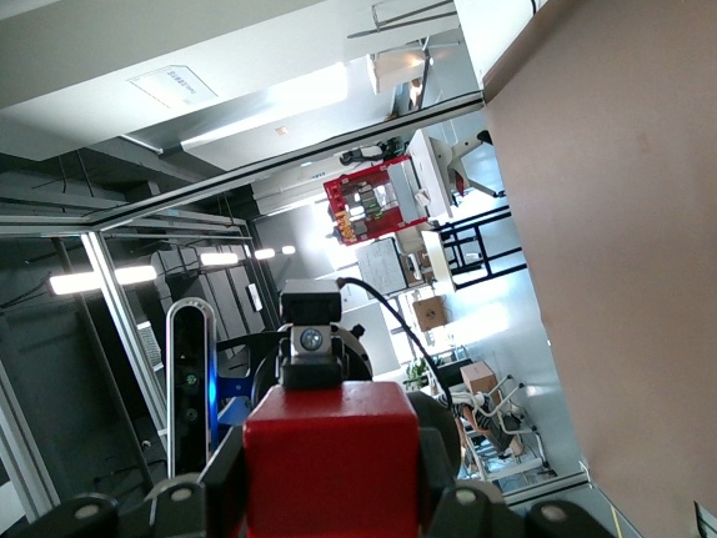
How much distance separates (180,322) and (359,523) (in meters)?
0.144

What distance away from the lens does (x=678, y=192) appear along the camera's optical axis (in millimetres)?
649

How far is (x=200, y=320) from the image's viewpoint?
0.805 ft

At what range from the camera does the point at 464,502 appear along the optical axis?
0.361 feet

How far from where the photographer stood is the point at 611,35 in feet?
2.285

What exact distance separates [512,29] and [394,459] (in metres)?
1.084

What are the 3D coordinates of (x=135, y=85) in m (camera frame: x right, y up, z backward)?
(-1.220, 1.005, -2.681)

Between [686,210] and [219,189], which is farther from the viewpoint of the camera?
[219,189]

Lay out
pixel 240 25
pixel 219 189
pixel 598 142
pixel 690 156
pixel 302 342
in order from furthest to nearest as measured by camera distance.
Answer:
pixel 240 25 → pixel 219 189 → pixel 598 142 → pixel 690 156 → pixel 302 342

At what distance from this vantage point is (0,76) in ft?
8.317

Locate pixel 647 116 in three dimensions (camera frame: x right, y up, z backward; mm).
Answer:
(408, 215, -669)

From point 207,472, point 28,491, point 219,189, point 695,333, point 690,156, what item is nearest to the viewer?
point 207,472

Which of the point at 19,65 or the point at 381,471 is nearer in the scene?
the point at 381,471

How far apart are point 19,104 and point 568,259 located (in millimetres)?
2799

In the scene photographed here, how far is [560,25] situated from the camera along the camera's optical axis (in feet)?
2.717

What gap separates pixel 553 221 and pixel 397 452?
109.3cm

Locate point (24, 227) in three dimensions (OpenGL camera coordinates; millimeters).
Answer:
(-767, 94, -1124)

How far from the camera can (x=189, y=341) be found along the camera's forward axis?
24.4 cm

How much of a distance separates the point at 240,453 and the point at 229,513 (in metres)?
0.017

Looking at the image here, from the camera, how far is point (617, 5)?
2.172 feet

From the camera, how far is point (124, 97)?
9.167ft

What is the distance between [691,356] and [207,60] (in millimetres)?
2645

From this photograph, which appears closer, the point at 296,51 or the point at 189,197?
the point at 189,197
